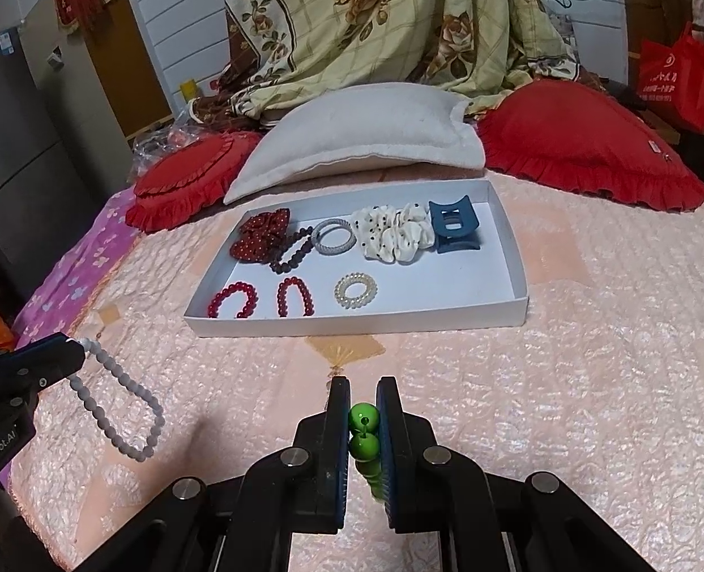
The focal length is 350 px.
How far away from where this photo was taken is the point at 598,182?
370 millimetres

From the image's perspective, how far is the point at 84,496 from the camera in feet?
0.736

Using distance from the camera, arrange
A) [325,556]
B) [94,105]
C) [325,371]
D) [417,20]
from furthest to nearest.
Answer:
[94,105]
[417,20]
[325,371]
[325,556]

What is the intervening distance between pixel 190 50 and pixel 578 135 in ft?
4.378

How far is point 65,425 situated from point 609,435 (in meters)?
0.554

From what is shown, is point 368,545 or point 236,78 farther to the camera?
point 236,78

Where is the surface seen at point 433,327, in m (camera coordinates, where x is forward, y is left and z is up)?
(0.286, -0.068, -0.034)

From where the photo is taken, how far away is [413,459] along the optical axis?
7.4 cm

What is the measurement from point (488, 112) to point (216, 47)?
1034 millimetres

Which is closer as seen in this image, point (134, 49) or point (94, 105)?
point (134, 49)

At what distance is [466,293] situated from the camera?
31.3cm

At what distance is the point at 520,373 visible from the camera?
0.792ft

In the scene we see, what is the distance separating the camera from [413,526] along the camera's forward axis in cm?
6.0

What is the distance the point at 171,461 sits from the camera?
0.815ft

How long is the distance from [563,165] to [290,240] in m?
0.392

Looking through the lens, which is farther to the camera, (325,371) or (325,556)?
(325,371)

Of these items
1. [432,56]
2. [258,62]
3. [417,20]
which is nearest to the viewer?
[417,20]

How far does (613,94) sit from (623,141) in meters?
0.808

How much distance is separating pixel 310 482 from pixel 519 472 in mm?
185

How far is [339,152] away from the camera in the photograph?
19.11 inches

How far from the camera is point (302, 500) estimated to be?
66 mm

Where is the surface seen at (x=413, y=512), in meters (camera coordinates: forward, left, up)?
(0.060, -0.012, -0.046)

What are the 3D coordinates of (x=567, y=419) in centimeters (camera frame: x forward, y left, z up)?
(20.2, -15.4, -9.4)
